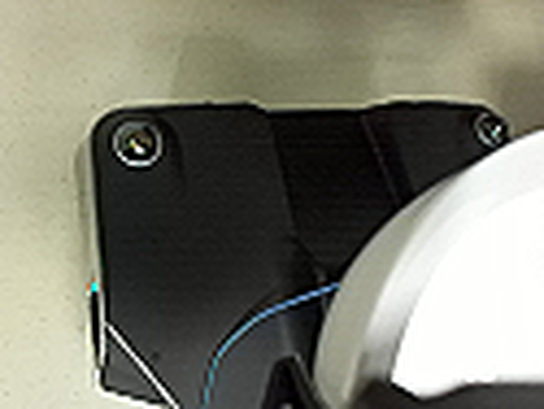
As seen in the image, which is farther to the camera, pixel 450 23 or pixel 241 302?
pixel 450 23

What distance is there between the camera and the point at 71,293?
0.658 meters

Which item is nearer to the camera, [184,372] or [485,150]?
[184,372]

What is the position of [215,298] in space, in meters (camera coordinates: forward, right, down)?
(0.425, -0.062, 0.102)

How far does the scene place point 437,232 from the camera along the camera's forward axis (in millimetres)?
188

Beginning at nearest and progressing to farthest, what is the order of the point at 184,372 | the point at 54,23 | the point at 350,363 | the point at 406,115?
the point at 350,363 → the point at 184,372 → the point at 406,115 → the point at 54,23

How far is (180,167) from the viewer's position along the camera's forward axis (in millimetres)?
464

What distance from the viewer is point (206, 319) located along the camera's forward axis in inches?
16.34

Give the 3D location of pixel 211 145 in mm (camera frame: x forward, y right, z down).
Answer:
(485, -76, -73)

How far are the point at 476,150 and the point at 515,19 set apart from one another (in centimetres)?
83.3

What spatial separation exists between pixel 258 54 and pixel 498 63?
2.332 feet

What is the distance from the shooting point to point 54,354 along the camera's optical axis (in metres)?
0.635

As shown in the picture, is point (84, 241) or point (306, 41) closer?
point (84, 241)

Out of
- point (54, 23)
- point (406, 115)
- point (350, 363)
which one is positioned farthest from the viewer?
point (54, 23)

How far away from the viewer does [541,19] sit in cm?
124.3

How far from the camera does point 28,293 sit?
639mm

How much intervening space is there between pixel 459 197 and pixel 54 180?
69.0 centimetres

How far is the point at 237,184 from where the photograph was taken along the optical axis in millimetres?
477

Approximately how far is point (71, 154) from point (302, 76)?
524mm

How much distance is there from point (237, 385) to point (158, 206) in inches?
8.23

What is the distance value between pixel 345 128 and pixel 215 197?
0.860ft

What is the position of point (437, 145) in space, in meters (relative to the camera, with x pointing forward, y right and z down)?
(0.612, 0.248, -0.089)

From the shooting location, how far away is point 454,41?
43.33 inches
